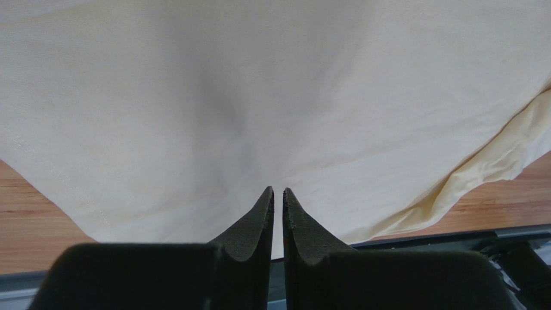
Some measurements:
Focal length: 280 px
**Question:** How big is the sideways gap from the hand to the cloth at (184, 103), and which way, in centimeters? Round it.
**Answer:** left by 5 cm

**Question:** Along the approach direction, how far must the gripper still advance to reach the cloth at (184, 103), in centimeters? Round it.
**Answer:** approx. 4 cm

